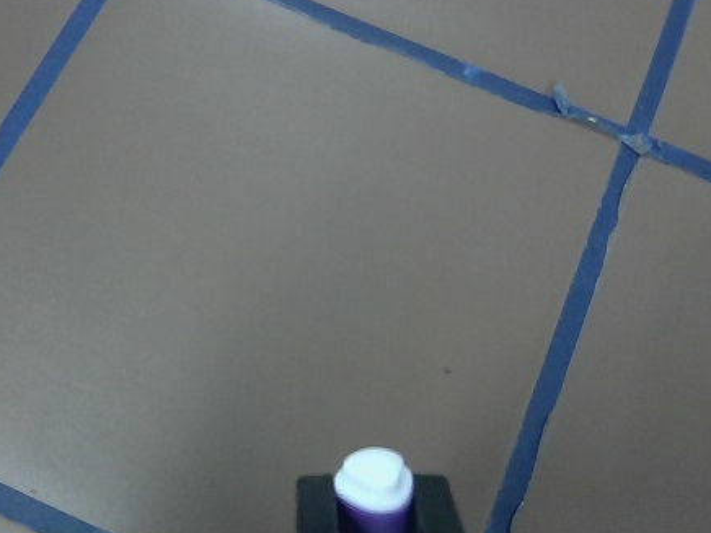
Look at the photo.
The spot at pixel (126, 449) is at a depth of 0.282 m.
The camera sees the spot at pixel (408, 475) at a depth of 0.153 m.
The spot at pixel (240, 401) lies at roughly 0.292 m from the camera.
Relative to the camera, the spot at pixel (459, 277) sits at a depth of 0.315 m.
Relative to the camera, the spot at pixel (534, 388) sits at a depth of 0.306 m.
The image puts the spot at pixel (610, 35) at a depth of 0.356 m.
The distance between the lens and the spot at pixel (630, 152) is 0.340 m.
Straight-line distance, the spot at pixel (459, 277) to the spot at pixel (534, 388): 0.053 m.
